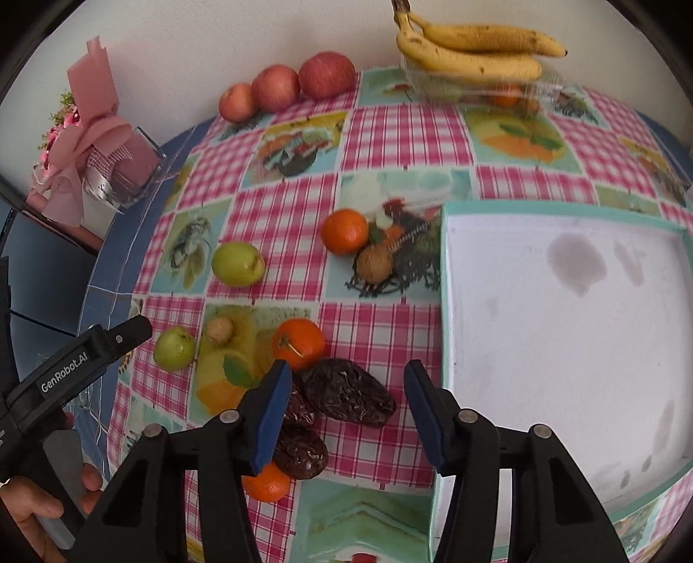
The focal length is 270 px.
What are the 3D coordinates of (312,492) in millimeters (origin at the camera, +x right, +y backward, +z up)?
(-24, -153, -141)

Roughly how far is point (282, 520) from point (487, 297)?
0.224 m

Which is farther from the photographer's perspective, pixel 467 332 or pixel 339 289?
pixel 339 289

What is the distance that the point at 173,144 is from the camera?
1.404 ft

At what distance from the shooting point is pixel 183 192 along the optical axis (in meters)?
0.318

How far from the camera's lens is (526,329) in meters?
0.146

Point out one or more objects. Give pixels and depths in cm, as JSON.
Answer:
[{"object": "dates", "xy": [349, 395], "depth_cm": 14.4}]

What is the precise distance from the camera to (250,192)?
263 millimetres

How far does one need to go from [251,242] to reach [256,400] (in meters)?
0.191

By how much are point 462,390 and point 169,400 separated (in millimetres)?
267

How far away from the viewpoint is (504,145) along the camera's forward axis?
0.187 m

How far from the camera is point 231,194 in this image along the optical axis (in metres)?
0.273

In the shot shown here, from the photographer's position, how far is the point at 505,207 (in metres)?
0.153

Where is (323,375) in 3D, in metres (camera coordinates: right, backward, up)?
(-0.013, -0.150, -0.045)

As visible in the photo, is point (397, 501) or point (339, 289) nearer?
point (397, 501)

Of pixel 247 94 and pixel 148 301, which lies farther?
pixel 247 94

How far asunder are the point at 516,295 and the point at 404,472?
0.458ft

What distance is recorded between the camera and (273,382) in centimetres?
8.9
